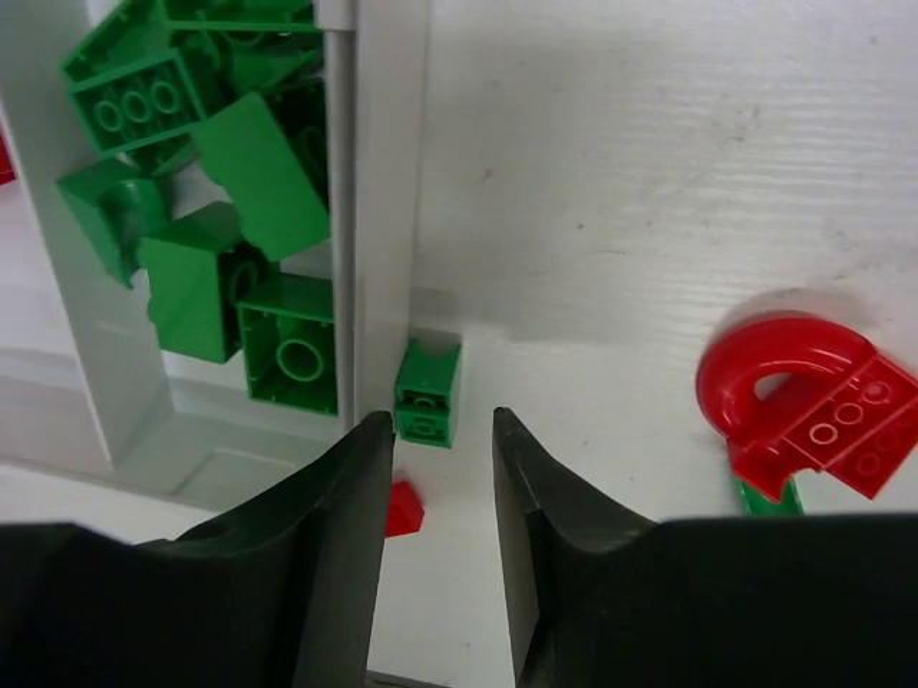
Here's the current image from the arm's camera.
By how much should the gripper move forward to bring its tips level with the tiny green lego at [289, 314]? Around 0.7 inches to go.
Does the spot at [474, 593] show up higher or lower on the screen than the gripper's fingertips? In the picture, the spot at [474, 593] appears lower than the gripper's fingertips.
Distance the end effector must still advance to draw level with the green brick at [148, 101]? That'd be 1.7 inches.
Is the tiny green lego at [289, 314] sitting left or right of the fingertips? Left for the tiny green lego at [289, 314].
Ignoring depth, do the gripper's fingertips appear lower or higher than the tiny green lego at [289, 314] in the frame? The gripper's fingertips are lower in the frame.
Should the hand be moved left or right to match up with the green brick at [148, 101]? Left!
